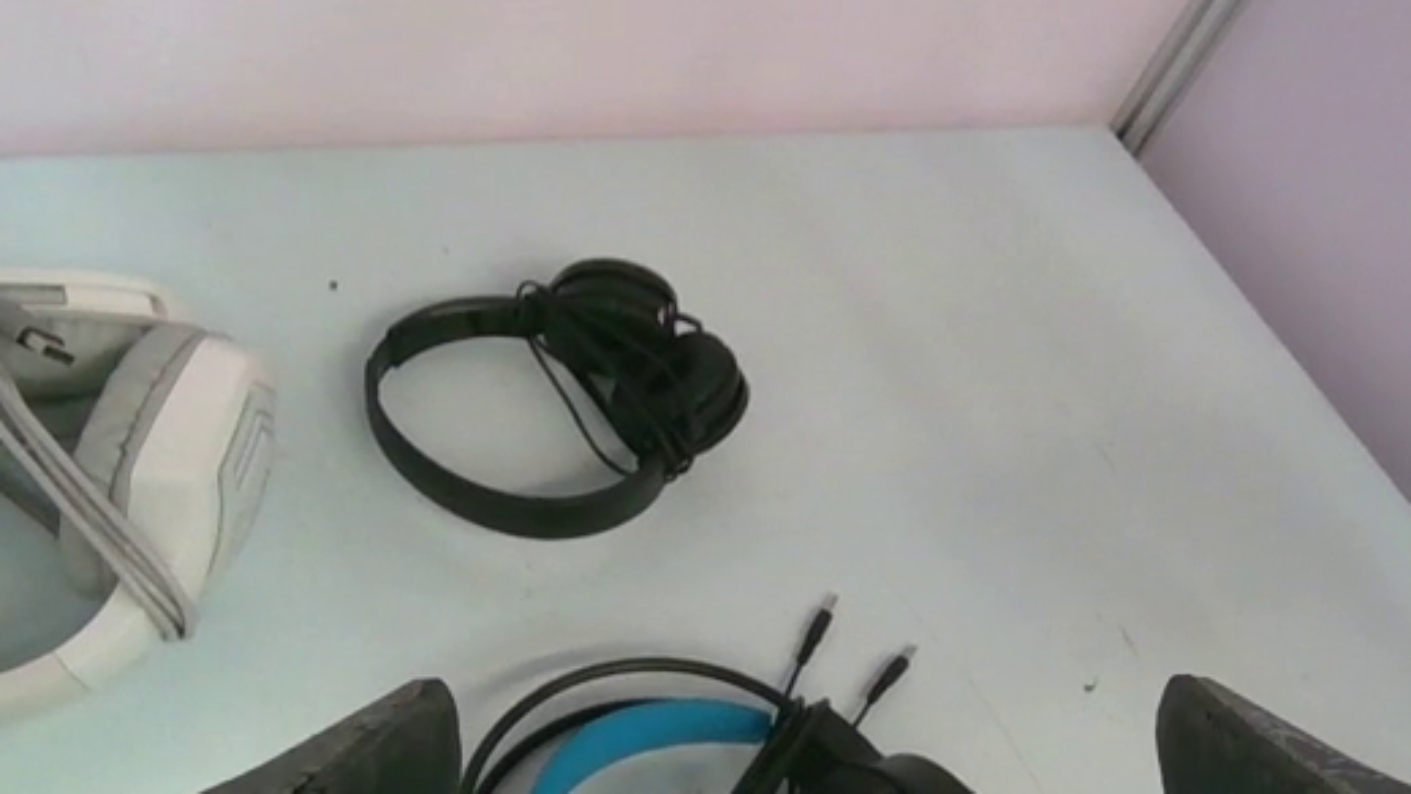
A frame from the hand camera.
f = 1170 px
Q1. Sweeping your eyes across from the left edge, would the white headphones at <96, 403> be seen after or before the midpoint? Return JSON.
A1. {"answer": "before"}

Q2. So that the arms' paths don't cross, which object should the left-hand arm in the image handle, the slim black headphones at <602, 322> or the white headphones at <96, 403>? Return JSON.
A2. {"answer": "the white headphones"}

